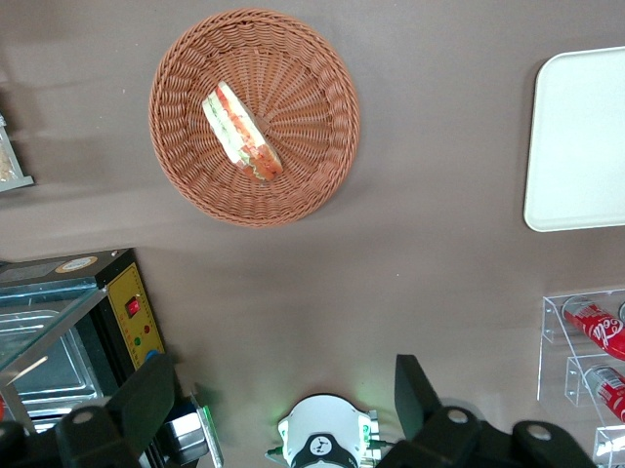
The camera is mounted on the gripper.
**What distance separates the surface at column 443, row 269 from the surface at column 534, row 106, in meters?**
0.286 m.

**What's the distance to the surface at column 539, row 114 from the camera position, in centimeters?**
56.0 cm.

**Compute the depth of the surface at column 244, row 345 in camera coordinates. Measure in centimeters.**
71.7 cm.

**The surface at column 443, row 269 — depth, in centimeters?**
65.3 cm.

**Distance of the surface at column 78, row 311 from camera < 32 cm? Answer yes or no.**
No.

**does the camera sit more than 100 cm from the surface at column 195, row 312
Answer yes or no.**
No.

